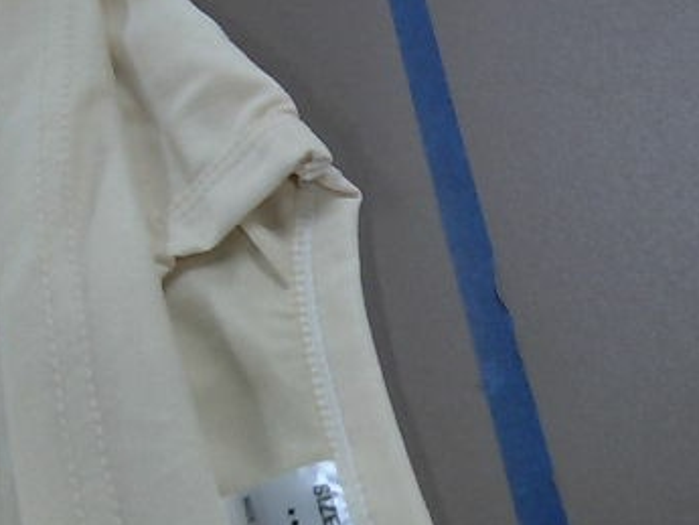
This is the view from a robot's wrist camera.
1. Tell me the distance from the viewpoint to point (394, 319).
217mm
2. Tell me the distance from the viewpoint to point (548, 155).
230mm
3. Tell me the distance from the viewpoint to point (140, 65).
265mm
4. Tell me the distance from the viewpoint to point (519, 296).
213mm
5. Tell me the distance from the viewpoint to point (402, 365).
211mm
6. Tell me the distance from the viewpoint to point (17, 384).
212mm
